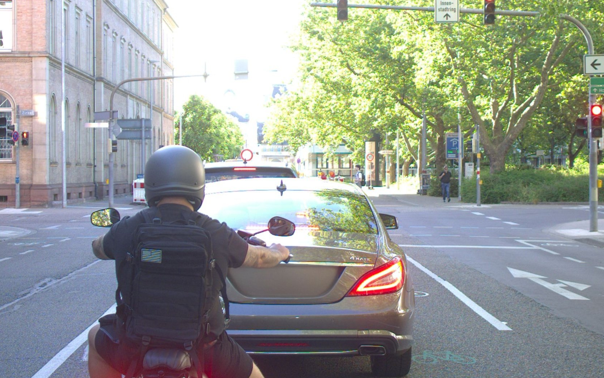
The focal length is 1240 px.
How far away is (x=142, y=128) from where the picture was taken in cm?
6465

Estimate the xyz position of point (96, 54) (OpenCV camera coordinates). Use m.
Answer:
(-9.64, -6.27, 57.84)

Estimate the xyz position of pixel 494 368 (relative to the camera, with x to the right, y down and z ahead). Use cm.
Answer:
(148, 137, 953)

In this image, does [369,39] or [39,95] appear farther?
[369,39]

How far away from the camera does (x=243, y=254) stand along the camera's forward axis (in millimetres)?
5116

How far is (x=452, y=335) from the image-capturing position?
1148cm

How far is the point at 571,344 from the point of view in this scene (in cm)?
1092

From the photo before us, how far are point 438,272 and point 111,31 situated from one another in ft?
146

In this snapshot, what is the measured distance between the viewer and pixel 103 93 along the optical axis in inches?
2369

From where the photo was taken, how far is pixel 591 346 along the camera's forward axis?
1090 cm

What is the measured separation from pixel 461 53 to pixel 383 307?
1895 inches

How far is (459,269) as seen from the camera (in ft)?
63.3

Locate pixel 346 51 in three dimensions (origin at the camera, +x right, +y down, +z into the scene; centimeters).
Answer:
(267, -827, 7476)

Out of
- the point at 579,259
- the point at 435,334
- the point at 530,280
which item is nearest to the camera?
the point at 435,334

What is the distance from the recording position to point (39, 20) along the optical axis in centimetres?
4820

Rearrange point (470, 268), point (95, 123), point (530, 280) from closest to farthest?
point (530, 280) → point (470, 268) → point (95, 123)

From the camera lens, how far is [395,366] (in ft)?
28.7

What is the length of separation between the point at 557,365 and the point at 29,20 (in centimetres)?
4121

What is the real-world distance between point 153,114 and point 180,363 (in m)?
73.5

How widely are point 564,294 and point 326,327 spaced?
8299 mm

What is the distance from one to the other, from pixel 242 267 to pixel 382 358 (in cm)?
320

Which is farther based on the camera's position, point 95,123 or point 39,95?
point 95,123

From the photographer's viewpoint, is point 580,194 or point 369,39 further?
point 369,39
